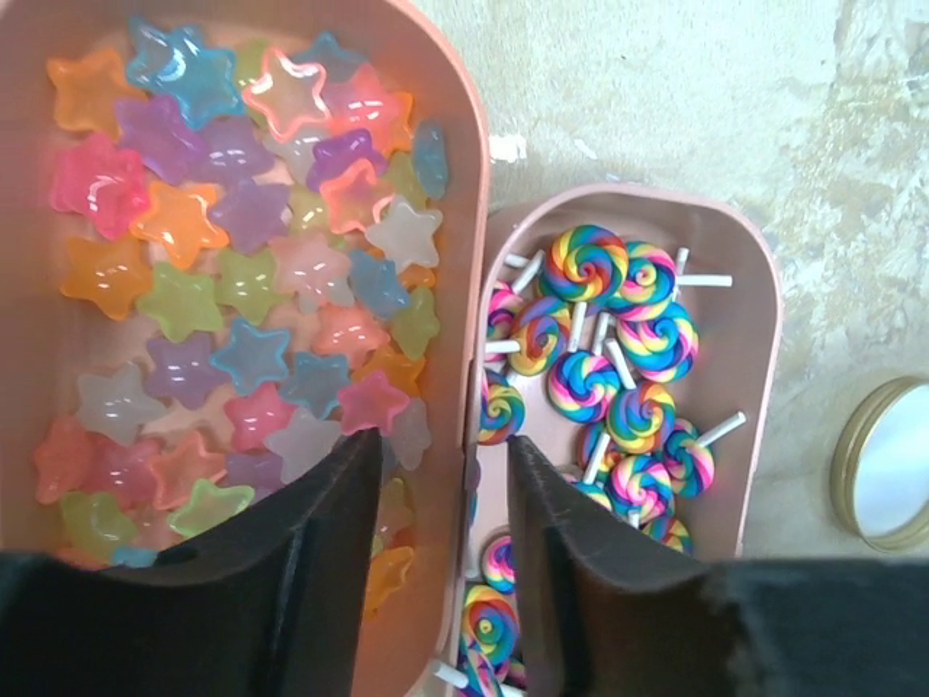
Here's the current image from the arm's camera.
From the end effector fingertips to the trays near (x=466, y=219) it is 58 mm.
Along the gripper's pointing direction, the star candies near (x=218, y=276) lies ahead of the fingertips by 33 mm.
The lateral correction needed for the star candies near (x=218, y=276) is to the left.
Looking down the gripper's axis, the fingertips are behind the lollipops near (x=662, y=344) by 48 mm.
The sideways correction needed to align the end effector with the lollipops near (x=662, y=344) is 72 mm to the right.
